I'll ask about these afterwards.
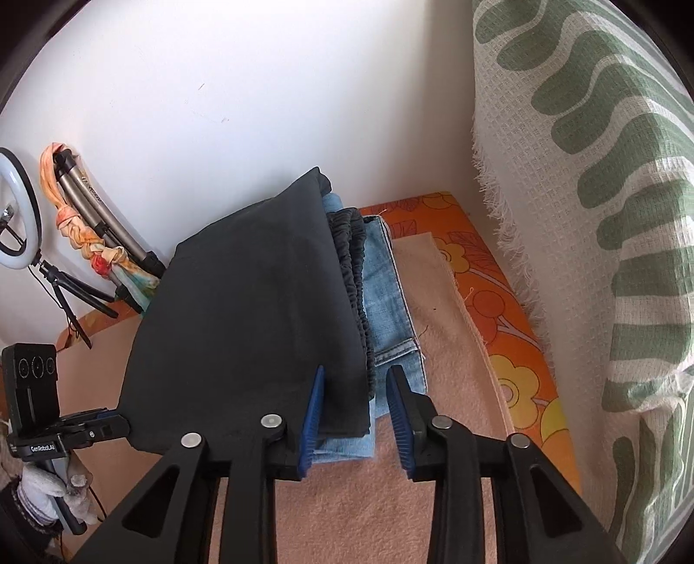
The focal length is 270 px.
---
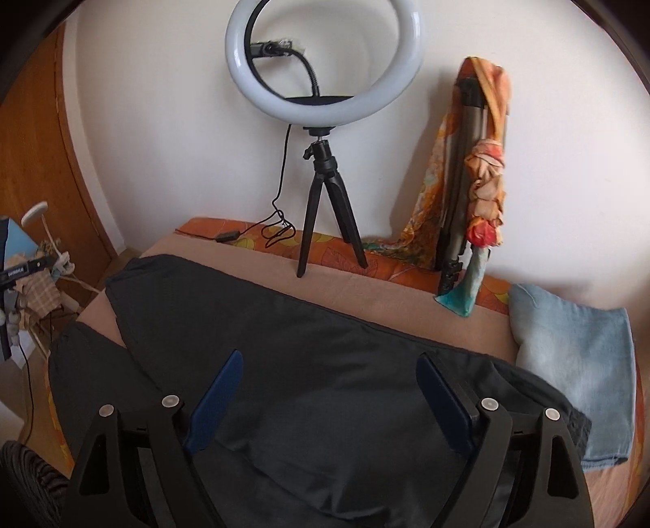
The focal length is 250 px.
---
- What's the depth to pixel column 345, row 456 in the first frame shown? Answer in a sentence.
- It's roughly 156 mm from the lens.
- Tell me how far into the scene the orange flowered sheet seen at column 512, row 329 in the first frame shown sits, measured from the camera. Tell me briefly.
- Approximately 210 mm.
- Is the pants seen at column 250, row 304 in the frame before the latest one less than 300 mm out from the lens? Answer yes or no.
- yes
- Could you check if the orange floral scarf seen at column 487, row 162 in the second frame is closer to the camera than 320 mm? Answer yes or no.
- yes
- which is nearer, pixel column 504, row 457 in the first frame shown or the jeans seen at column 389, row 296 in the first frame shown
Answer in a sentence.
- Pixel column 504, row 457 in the first frame shown is nearer.
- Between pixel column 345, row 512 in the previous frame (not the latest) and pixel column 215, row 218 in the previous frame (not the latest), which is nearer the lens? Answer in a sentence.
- It looks like pixel column 345, row 512 in the previous frame (not the latest) is nearer.
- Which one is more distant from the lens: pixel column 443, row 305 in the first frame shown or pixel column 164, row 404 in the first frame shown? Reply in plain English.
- Pixel column 443, row 305 in the first frame shown, I'd say.
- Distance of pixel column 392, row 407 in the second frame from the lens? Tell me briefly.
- Maybe 214 mm.
